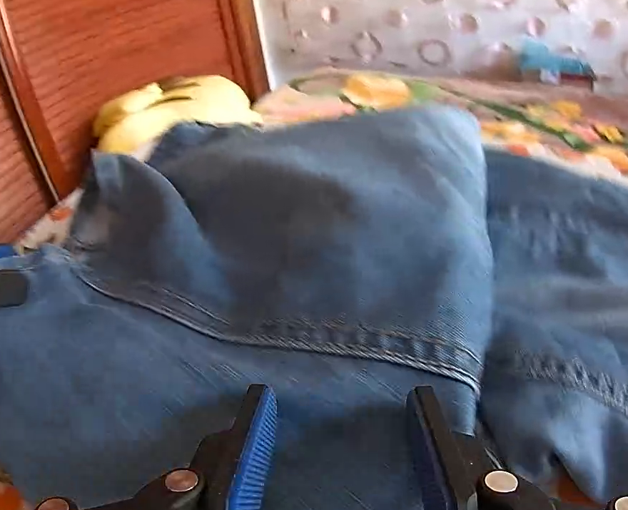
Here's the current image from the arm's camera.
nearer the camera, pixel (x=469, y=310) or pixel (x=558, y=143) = Pixel (x=469, y=310)
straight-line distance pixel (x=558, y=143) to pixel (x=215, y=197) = 91.1 centimeters
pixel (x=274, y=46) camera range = 213.0 centimeters
